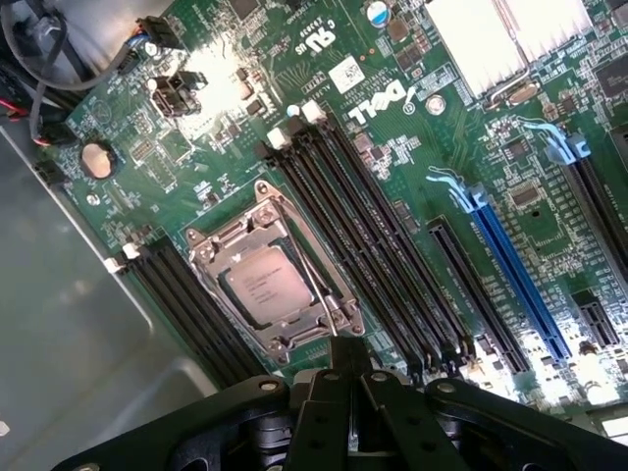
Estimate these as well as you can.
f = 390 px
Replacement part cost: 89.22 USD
Could you estimate how far the closed cpu cover near (x=324, y=305) is from the camera? 8.3 inches
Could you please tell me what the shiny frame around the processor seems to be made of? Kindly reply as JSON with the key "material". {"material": "metal"}
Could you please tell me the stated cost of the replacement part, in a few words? 89.22 USD
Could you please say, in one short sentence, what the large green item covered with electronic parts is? It is a computer motherboard.
Is point (x=145, y=328) nearer to the point the photo was taken from than point (x=44, y=284)? (Y/N) N
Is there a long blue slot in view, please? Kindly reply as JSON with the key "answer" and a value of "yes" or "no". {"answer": "yes"}
